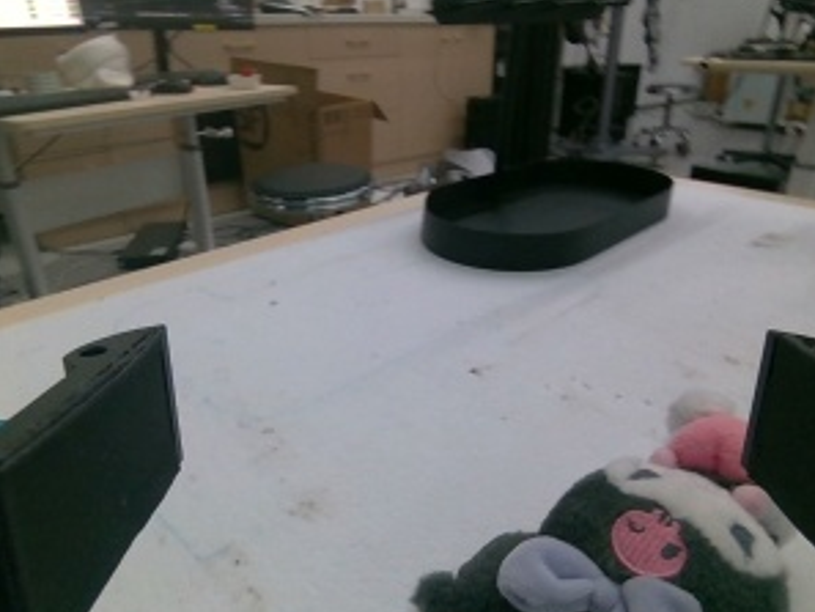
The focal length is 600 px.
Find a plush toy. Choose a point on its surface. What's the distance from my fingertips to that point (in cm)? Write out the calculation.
Where the fingertips would meet: pixel (451, 357), depth ≈ 11.4 cm
Plush toy: pixel (648, 566), depth ≈ 15.2 cm
Forward = object depth − fingertip depth = 15.2 − 11.4 = 3.8 cm
Right of the fingertips ≈ 5.4 cm
Down from the fingertips ≈ 5.6 cm
Distance = √(forward² + right² + down²) = √(3.8² + 5.4² + 5.6²) = 8.7 cm
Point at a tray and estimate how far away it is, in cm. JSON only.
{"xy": [528, 218], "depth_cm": 56.9}
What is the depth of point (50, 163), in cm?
187.3
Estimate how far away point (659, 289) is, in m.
0.422
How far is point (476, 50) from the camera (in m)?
3.346
